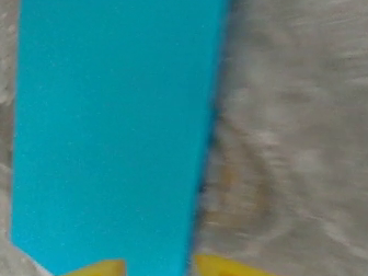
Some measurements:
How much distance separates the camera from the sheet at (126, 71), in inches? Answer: 6.1 in
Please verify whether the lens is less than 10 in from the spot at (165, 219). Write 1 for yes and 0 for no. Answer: 1
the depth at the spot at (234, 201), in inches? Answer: 5.8 in
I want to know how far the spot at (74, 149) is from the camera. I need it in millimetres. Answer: 177 mm
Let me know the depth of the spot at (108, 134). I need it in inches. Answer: 6.5 in
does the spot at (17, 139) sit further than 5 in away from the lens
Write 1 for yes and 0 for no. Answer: 1
